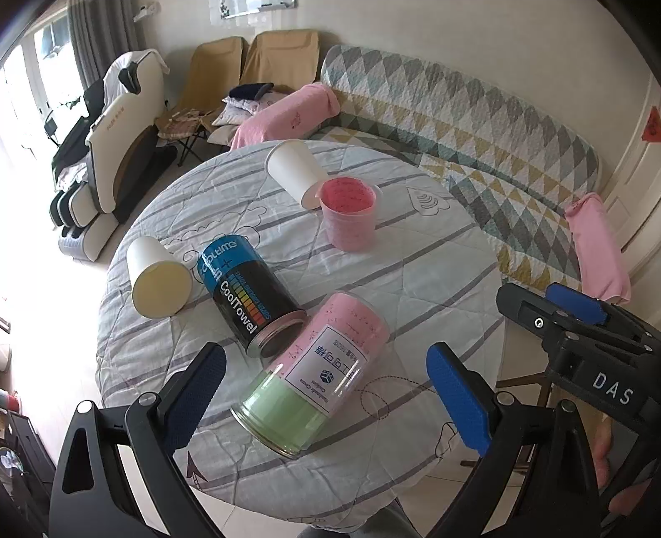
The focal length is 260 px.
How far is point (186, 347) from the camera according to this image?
0.229 m

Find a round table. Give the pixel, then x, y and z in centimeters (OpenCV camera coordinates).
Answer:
[422,290], at (10.3, 2.4, 27.5)

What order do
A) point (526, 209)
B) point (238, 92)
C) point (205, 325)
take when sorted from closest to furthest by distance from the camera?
point (205, 325)
point (526, 209)
point (238, 92)

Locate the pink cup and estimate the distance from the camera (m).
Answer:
[350, 216], 0.251 m

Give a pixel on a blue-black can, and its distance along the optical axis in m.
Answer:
(250, 298), 0.200 m

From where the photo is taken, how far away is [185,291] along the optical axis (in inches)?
9.80

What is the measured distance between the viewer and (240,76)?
125.0 centimetres

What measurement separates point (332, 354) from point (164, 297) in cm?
18.8

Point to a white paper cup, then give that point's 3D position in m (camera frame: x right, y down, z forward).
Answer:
(157, 279), at (-0.172, 0.009, 0.213)

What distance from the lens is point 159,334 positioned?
23.3 centimetres

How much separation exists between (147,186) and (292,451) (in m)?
1.939

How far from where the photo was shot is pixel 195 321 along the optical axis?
0.806 feet

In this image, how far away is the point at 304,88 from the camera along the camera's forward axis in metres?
1.018

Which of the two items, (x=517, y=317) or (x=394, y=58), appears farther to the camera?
(x=394, y=58)

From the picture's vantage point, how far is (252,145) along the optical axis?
43.6 cm

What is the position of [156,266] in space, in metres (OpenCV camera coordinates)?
(-0.168, -0.003, 0.207)

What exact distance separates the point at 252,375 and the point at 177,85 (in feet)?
8.047

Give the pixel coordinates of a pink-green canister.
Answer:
[318, 373]

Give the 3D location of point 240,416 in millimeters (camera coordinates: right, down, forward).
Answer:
(-63, 103, 151)

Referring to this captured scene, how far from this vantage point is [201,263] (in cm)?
22.9

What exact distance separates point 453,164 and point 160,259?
47.62 inches

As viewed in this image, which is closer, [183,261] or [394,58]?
[183,261]
